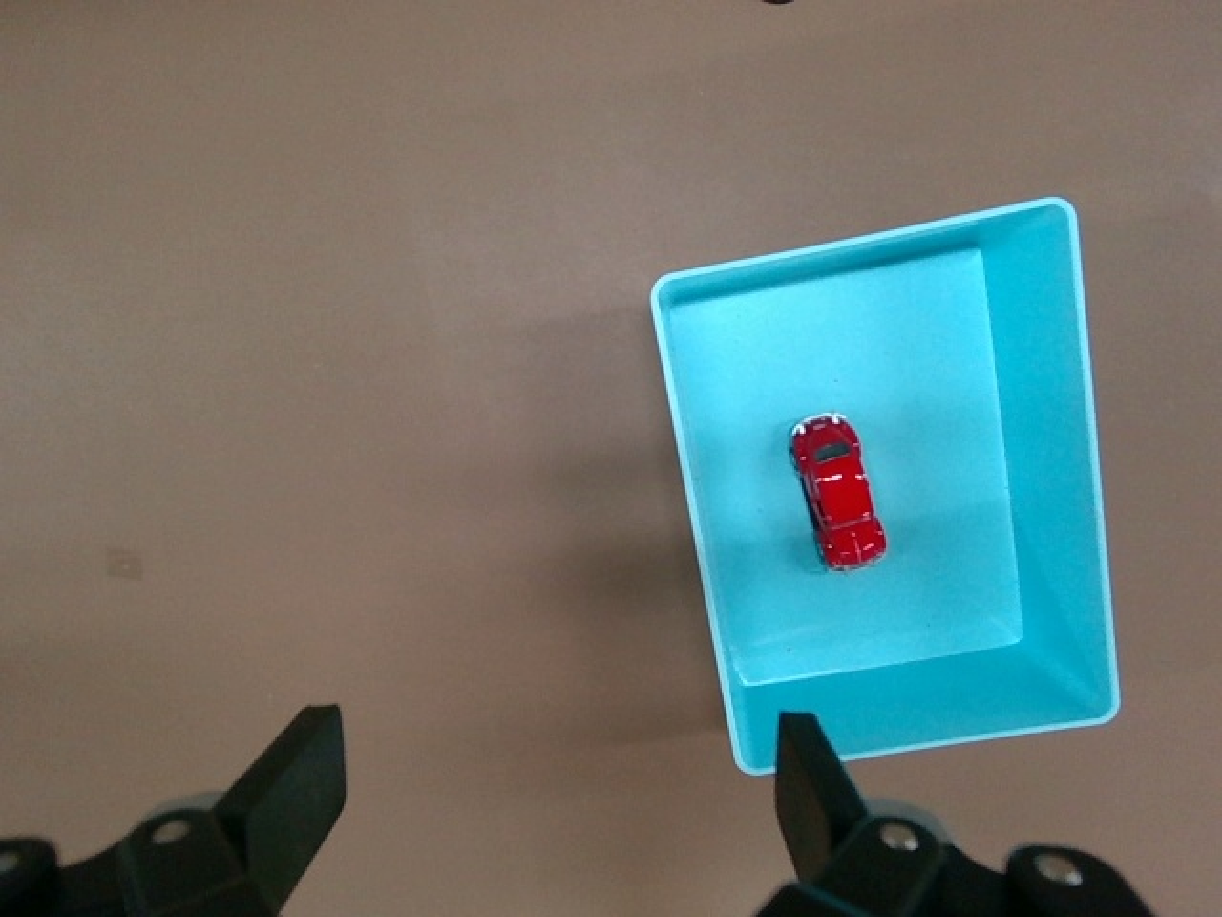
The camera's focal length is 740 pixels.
What gripper opening do I need for the toy located at (839,490) in mm? Number only.
Answer:
43
Longest side of the toy located at (839,490) — how long in mm? Number only.
Answer:
110
Estimate the distance that separates the toy located at (839,490) and the box located at (1049,440). (Unit: mm) Number only.
Answer:
134
